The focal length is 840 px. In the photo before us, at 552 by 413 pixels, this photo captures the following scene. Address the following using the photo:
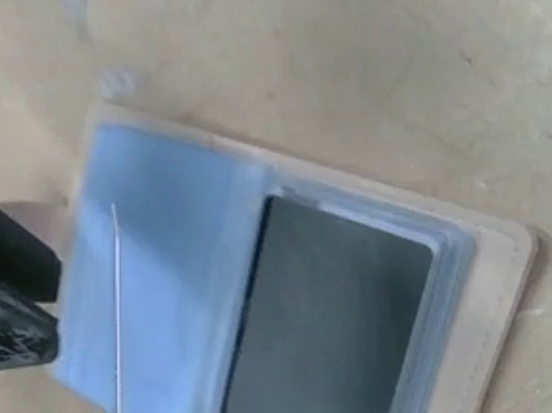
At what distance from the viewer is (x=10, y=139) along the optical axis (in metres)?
0.327

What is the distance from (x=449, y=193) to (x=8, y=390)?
0.204 meters

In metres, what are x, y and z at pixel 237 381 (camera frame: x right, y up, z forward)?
(-0.012, -0.052, 0.248)

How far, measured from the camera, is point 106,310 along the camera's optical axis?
0.290 meters

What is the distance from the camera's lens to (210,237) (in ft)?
0.856

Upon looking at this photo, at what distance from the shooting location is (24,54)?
0.321m

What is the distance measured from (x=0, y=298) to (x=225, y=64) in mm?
103

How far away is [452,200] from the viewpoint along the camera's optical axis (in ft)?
0.725

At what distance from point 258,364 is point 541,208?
0.285 feet

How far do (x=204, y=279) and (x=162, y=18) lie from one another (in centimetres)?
8.7

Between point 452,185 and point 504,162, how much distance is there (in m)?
0.014

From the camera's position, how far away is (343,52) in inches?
9.42

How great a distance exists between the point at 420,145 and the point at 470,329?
0.049m

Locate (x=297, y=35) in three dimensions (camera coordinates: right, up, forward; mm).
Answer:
(5, 48, 248)

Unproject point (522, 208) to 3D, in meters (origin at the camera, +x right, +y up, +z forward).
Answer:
(0.057, -0.001, 0.211)

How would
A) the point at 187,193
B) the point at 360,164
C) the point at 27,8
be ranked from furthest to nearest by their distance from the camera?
1. the point at 27,8
2. the point at 187,193
3. the point at 360,164

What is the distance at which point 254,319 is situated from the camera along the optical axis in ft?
0.799

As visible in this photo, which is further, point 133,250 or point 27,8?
point 27,8

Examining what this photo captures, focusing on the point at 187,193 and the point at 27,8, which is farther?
the point at 27,8

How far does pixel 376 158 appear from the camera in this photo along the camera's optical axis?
234 millimetres

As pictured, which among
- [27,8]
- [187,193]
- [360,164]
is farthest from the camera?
[27,8]

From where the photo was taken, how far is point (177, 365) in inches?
10.55
